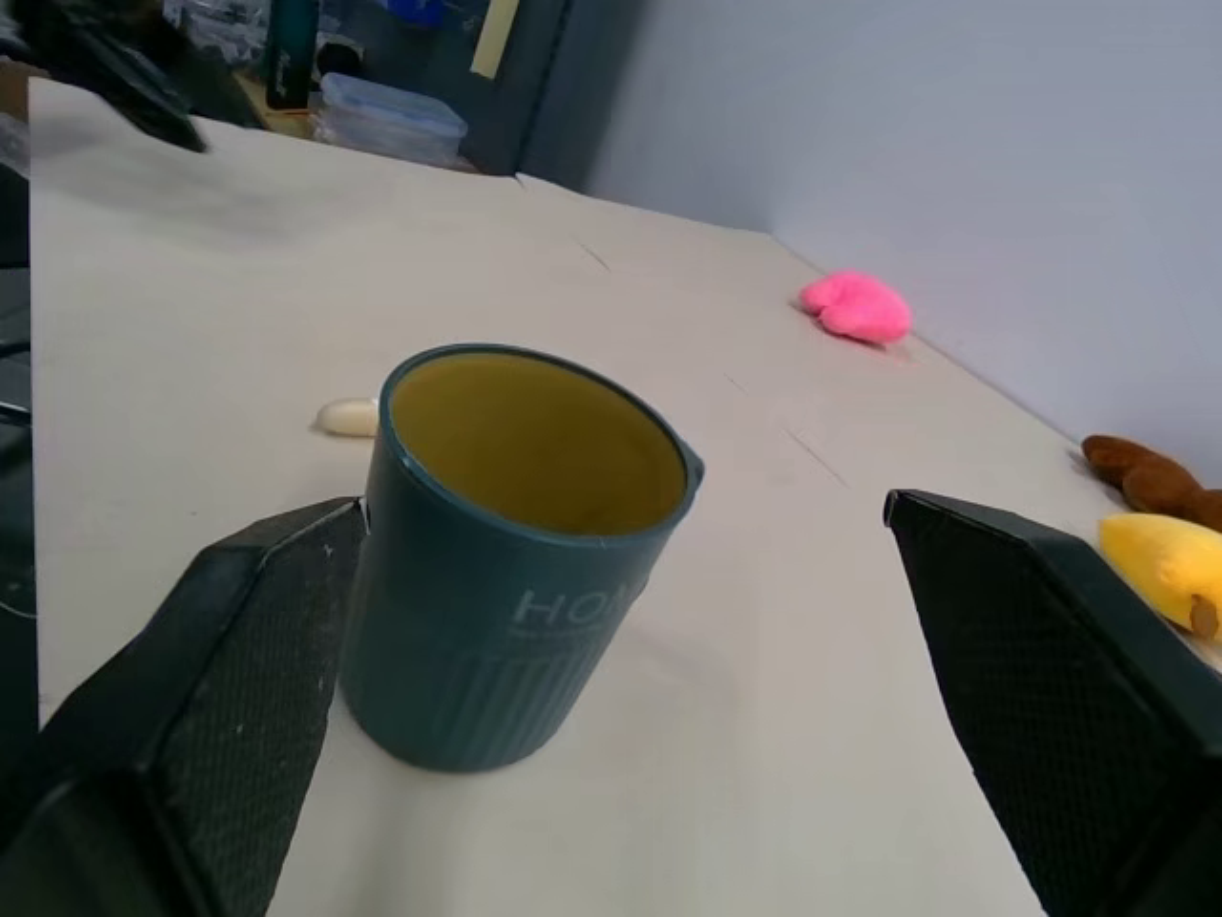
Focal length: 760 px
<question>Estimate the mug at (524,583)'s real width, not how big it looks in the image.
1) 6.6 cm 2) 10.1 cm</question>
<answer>1) 6.6 cm</answer>
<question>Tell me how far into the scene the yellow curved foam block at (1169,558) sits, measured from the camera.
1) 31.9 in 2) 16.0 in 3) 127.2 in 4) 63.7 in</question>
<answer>2) 16.0 in</answer>
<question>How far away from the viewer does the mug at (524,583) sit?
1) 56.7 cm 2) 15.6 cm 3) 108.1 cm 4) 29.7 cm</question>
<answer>2) 15.6 cm</answer>
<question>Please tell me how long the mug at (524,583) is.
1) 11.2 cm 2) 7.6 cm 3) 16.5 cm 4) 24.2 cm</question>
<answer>1) 11.2 cm</answer>
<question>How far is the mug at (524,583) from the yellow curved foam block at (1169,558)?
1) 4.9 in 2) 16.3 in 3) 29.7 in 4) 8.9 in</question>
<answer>2) 16.3 in</answer>
